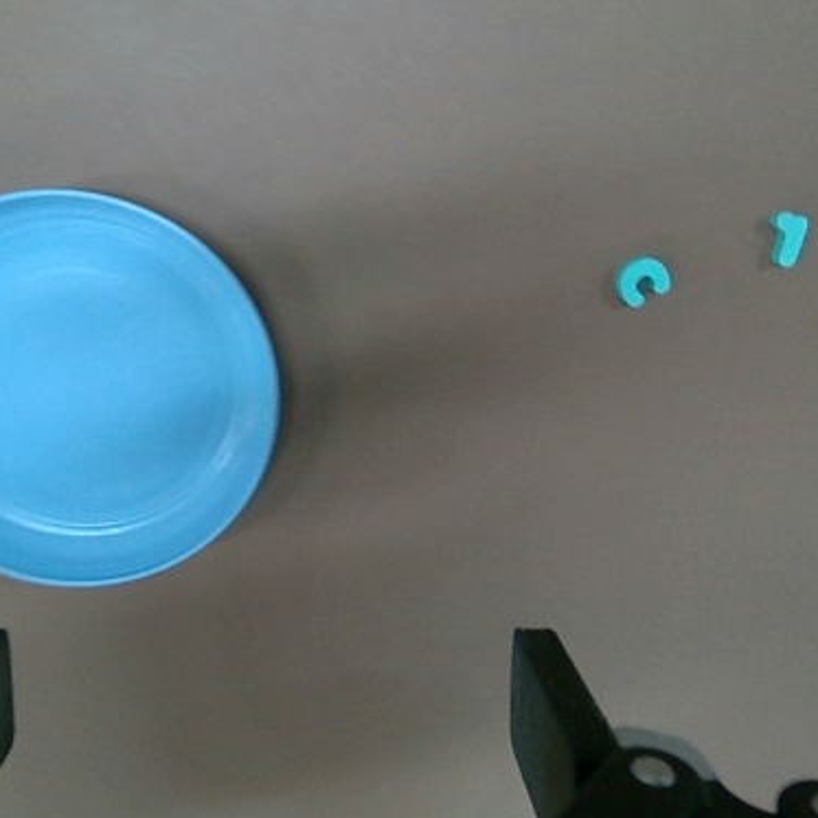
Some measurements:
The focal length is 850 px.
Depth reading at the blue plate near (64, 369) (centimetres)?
41.9 centimeters
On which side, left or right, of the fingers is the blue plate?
left
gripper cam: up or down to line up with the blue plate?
up
